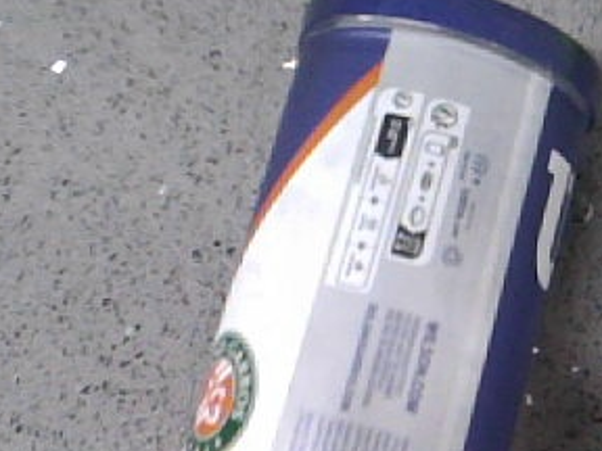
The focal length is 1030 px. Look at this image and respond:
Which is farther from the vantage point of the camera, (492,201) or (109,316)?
(109,316)

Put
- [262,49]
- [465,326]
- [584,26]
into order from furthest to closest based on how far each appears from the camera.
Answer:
[262,49]
[584,26]
[465,326]

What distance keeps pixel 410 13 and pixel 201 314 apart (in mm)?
115

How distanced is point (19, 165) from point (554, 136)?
0.569 ft

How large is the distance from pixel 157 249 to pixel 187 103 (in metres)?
0.046

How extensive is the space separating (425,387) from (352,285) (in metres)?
0.026

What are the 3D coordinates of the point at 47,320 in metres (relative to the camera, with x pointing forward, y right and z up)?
(0.313, -0.074, -0.028)

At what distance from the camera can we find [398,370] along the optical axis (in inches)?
8.34

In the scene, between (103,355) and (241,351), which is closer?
(241,351)

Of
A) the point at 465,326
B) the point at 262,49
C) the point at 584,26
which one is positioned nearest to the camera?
the point at 465,326

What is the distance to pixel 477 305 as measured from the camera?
8.62 inches

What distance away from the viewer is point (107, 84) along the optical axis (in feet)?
1.086

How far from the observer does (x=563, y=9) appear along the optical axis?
30.0 centimetres

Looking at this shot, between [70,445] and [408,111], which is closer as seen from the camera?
[408,111]

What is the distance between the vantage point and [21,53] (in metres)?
0.342

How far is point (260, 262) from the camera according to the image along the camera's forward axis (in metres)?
0.230

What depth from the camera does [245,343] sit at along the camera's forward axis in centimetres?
22.4

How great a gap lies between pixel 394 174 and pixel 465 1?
0.042 m

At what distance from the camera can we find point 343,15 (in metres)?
0.238

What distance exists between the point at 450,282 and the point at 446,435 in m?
0.032

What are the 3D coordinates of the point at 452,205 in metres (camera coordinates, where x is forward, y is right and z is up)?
(0.220, 0.033, 0.004)

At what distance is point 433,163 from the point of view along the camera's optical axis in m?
0.221

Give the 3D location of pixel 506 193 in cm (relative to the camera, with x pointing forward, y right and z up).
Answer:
(22.4, 4.5, 0.7)
